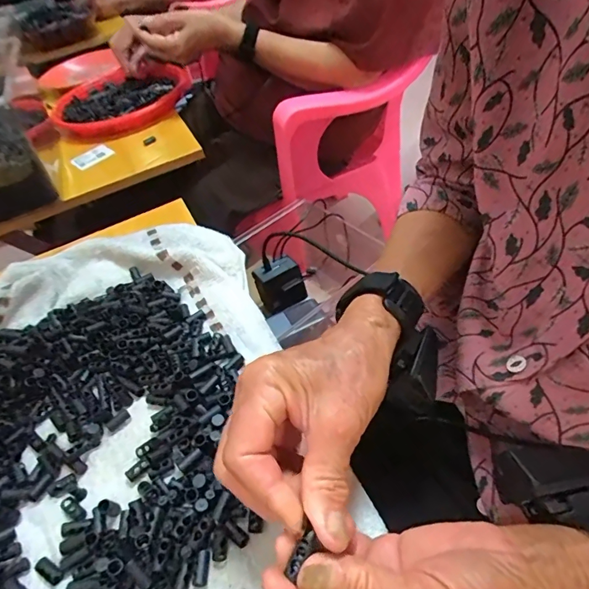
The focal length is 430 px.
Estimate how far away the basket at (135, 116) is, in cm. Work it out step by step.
Endpoints: (58, 131), (187, 71)
Physical size ≈ 25.2 cm
Apparent size = √((187 - 58)² + (131 - 71)²) = 142 px
Distance from the camera = focal length × physical size / apparent size = 430 × 25.2 / 142 = 76.3 cm
